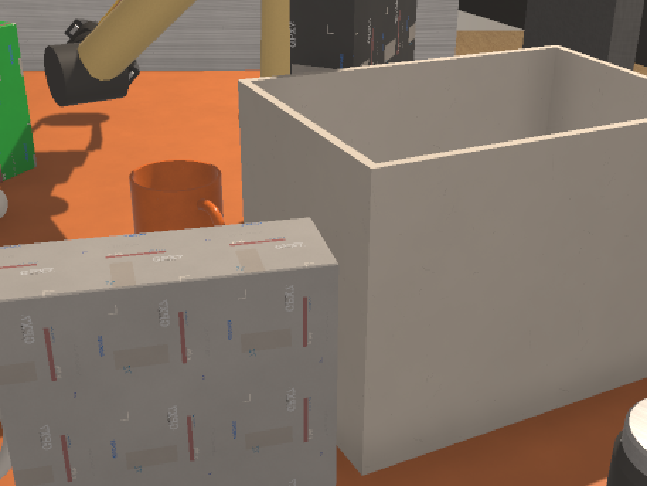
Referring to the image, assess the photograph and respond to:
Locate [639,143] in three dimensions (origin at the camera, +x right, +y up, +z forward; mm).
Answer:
(214, 67, 608)

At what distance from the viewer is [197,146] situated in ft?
3.94

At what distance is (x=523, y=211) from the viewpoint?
58.3 cm

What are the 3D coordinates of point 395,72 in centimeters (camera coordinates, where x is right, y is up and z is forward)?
(5.8, 13.5, 72.8)

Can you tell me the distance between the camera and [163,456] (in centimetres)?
47.5

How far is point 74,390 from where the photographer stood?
445 millimetres

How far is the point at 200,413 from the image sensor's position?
1.538 ft

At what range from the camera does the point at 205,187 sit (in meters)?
0.86

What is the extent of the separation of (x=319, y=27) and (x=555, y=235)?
0.825ft

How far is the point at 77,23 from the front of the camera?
1143 millimetres

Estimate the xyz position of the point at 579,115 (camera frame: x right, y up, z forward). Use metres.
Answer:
(0.221, 0.110, 0.780)

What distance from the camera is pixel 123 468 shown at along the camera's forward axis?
0.47 m

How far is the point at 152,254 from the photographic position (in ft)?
1.51
